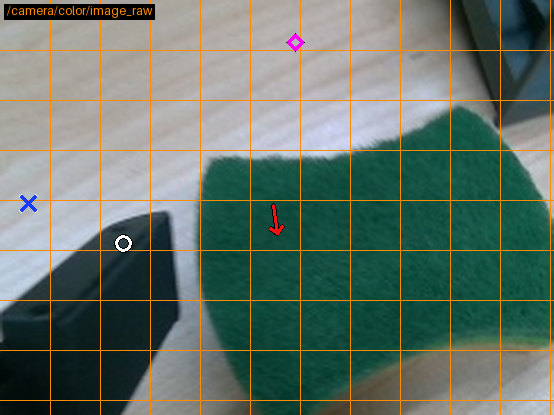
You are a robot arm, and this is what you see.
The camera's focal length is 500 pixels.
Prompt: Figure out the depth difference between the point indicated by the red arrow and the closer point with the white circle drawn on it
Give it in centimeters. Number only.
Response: 4.7

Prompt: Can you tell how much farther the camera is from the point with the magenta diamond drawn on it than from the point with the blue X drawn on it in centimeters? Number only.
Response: 3.2

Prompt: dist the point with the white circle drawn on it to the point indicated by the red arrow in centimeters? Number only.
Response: 5.3

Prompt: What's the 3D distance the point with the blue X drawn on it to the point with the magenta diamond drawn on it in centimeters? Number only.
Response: 11.3

